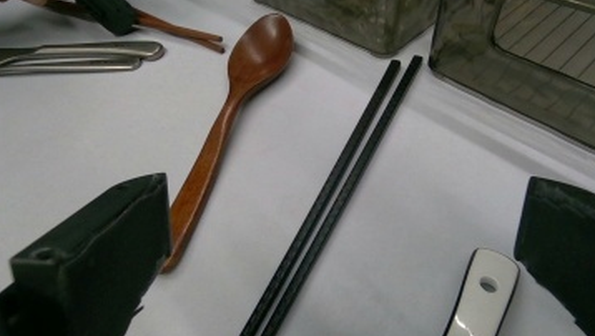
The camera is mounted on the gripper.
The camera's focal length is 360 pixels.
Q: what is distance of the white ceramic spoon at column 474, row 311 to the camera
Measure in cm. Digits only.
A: 12.5
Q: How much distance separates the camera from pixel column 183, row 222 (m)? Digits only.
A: 0.171
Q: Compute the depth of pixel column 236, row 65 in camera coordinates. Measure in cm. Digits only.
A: 23.1
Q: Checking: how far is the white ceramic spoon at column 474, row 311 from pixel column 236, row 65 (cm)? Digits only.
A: 18.6
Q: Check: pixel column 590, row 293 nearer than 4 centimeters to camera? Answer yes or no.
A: no
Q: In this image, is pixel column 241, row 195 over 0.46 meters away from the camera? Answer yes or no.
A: no
